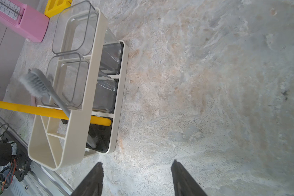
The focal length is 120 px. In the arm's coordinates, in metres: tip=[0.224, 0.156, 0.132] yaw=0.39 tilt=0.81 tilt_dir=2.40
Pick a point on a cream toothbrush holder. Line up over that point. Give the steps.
Cream toothbrush holder: pixel (76, 126)
Where the gripper would land: (167, 149)
Error right in the image ≈ -0.095 m
Error up in the image ≈ 0.032 m
Image right, in the arm's axes = (cos(yaw), sin(yaw)) = (cos(0.39), sin(0.39)) = (0.925, 0.380)
Image up, in the arm's axes = (-sin(yaw), cos(yaw)) = (-0.380, 0.925)
Move = error right * image right + error up * image up = -0.095 * (0.925, 0.380) + 0.032 * (-0.380, 0.925) = (-0.100, -0.006) m
Goal = tip + move = (0.224, 0.156) + (-0.100, -0.006) = (0.124, 0.150) m
Length of the move = sqrt((-0.100)^2 + (-0.006)^2) = 0.100 m
Lined up already (within 0.02 m)? 0.100 >= 0.02, so no
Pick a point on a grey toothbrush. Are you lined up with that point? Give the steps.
Grey toothbrush: pixel (47, 86)
Where the gripper would land: (167, 149)
Error right in the image ≈ -0.093 m
Error up in the image ≈ 0.068 m
Image right, in the arm's axes = (cos(yaw), sin(yaw)) = (cos(0.39), sin(0.39)) = (0.925, 0.380)
Image up, in the arm's axes = (-sin(yaw), cos(yaw)) = (-0.380, 0.925)
Move = error right * image right + error up * image up = -0.093 * (0.925, 0.380) + 0.068 * (-0.380, 0.925) = (-0.112, 0.028) m
Goal = tip + move = (0.224, 0.156) + (-0.112, 0.028) = (0.112, 0.184) m
Length of the move = sqrt((-0.112)^2 + 0.028^2) = 0.115 m
Lined up (within 0.02 m)? 0.115 >= 0.02, so no
